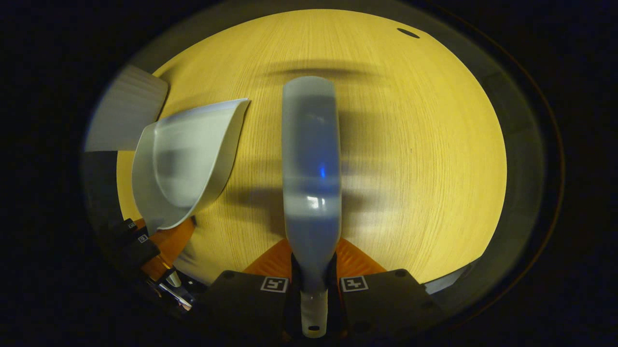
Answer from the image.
Query: depth of the small broom seen at (311, 164)
In cm, please. Format: JSON
Result: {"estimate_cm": 8.9}
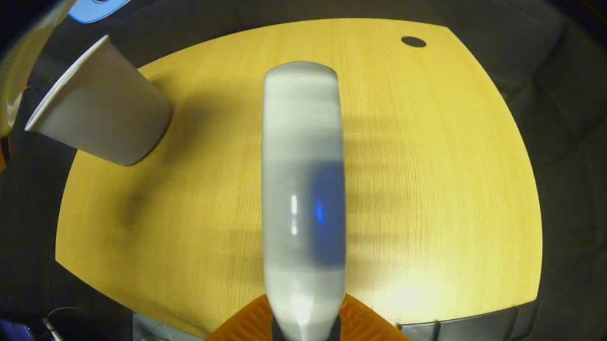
Query: depth of the small broom seen at (303, 189)
In cm, please. Format: JSON
Result: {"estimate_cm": 9.3}
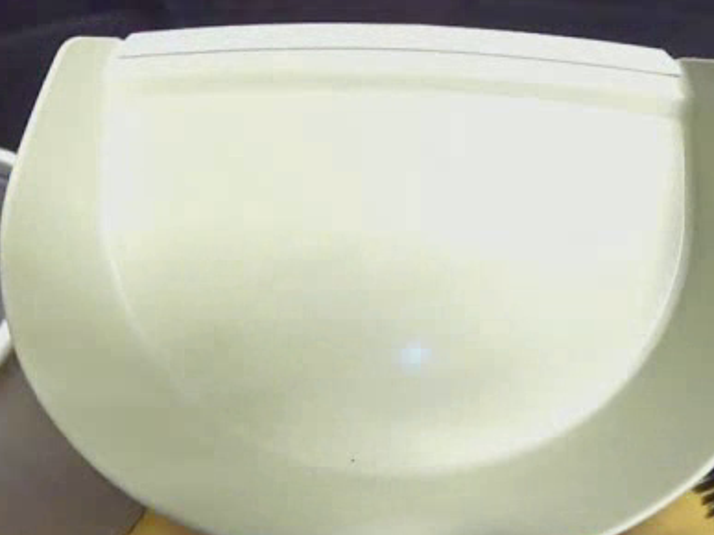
Query: depth of the cream dustpan seen at (392, 257)
In cm, please. Format: JSON
Result: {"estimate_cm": 14.5}
